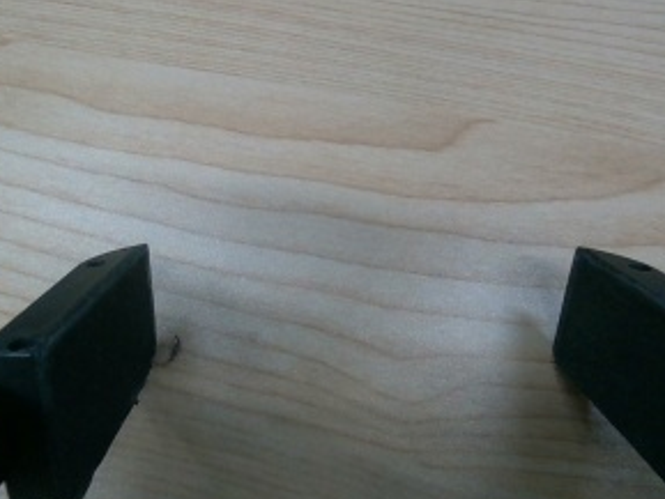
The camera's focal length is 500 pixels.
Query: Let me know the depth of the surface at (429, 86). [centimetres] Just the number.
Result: 13.8
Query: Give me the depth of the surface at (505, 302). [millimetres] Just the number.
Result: 113
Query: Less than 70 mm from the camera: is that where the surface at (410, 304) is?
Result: No
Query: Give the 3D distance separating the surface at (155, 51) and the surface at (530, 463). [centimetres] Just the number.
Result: 14.0
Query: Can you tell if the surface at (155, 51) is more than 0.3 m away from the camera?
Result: No
